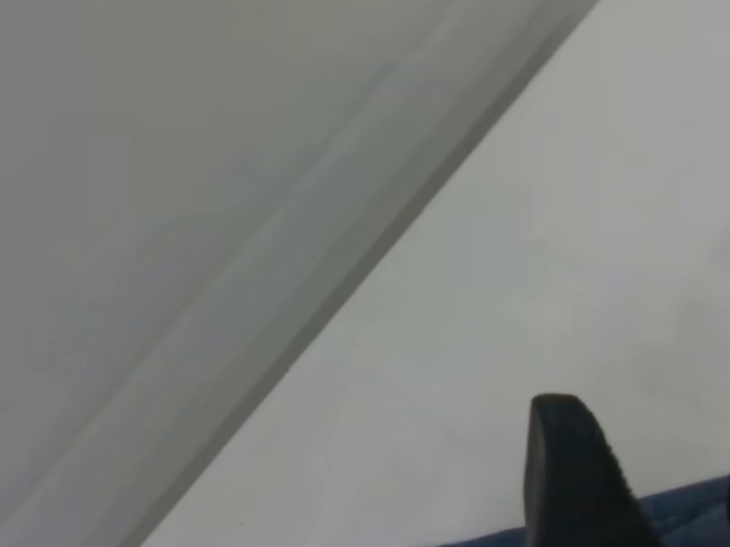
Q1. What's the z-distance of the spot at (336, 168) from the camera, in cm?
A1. 55

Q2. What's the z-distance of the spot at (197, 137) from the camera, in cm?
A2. 43

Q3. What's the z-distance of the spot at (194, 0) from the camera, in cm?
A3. 39

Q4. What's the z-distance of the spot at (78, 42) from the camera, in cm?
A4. 35

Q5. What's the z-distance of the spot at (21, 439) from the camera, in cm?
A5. 44

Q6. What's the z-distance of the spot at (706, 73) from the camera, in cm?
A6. 57

